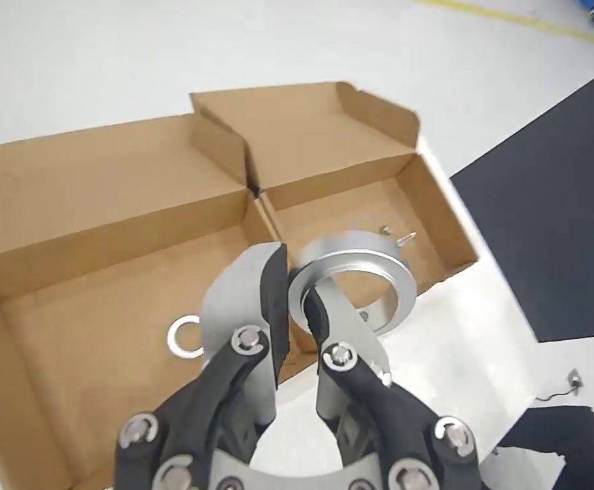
Query: 2 metres: is pixel <511, 165> farther than that from the camera?
Result: No.
Query: 0.6 metres: is the flat washer @ <183, 337> farther than that from the camera?
Result: No.
Query: 1.9 metres: is pixel <544, 428> farther than that from the camera?
Result: No.
Query: 0.7 metres: is pixel <479, 220> farther than that from the camera?
Result: Yes.
Query: 0.5 metres: is pixel <539, 337> farther than that from the camera?
Result: Yes.
Query: 1 metre: is pixel <384, 66> farther than that from the camera?
Result: Yes.
Query: How far off is pixel <303, 136> from whoever took this picture? Answer in m. A rough figure will do. Reply in plain English.
Result: Approximately 0.54 metres.
Query: In three-dimensional space, how far apart are pixel <539, 337> and the flat washer @ <183, 337>? Answer in m. A rough figure will do. Reply in plain English.
Result: I'd say 1.33 metres.
